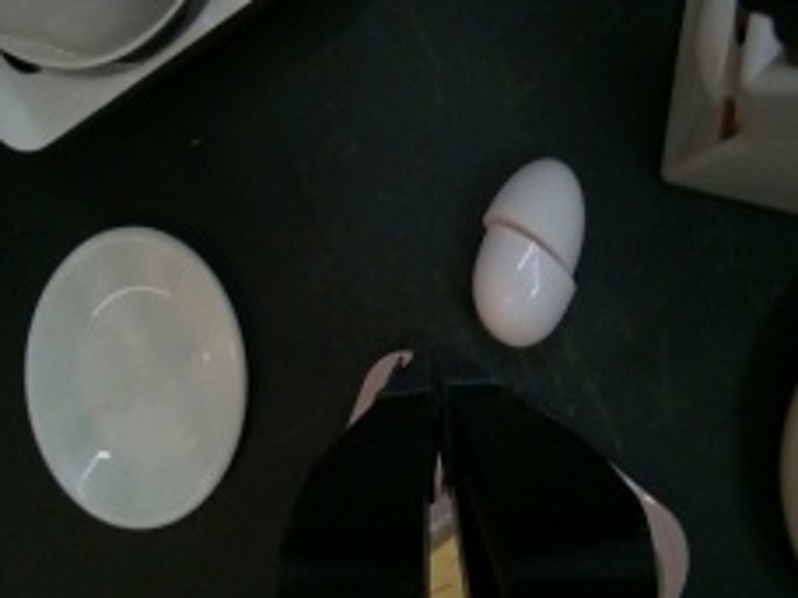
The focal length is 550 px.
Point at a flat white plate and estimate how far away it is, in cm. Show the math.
Position in the image: (134, 379)
Opposite edges: (26, 379), (246, 379)
Size in pixels = 246 - 26 = 220 px
Actual size ~ 10.4 cm
Distance = focal length * actual size / size in pixels = 550 * 10.4 / 220 = 26.0 cm
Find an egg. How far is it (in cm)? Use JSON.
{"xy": [530, 246], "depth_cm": 21.5}
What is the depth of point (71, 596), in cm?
25.9
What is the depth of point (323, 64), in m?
0.250
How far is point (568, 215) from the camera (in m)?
0.218
